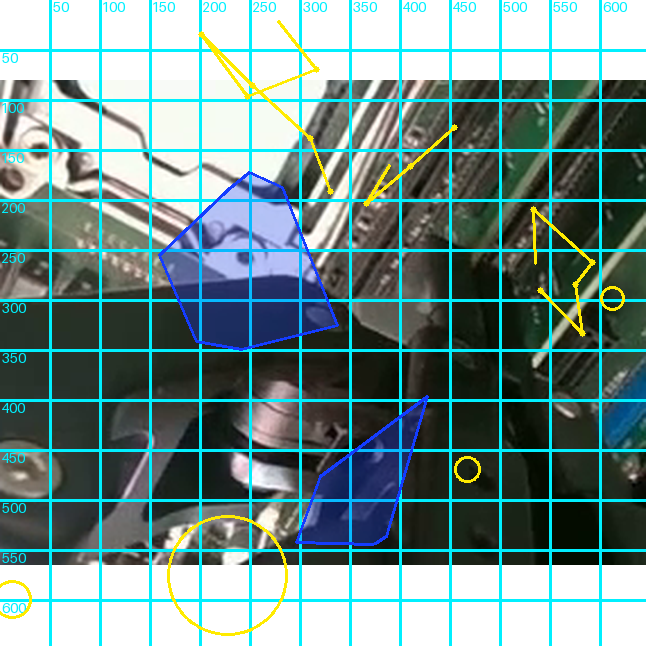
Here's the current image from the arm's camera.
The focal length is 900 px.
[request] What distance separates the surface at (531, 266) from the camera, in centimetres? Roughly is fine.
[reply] 19 centimetres.
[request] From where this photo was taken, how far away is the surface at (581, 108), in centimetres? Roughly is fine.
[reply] 16 centimetres.
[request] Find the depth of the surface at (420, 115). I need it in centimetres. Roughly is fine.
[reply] 18 centimetres.
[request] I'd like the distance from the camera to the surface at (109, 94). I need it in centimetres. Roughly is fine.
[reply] 18 centimetres.
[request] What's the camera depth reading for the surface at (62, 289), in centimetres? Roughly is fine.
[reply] 21 centimetres.
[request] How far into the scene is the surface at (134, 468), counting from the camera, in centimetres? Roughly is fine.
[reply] 10 centimetres.
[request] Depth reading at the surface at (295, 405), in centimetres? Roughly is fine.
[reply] 11 centimetres.
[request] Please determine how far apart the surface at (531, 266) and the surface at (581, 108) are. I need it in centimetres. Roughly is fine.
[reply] 4 centimetres.
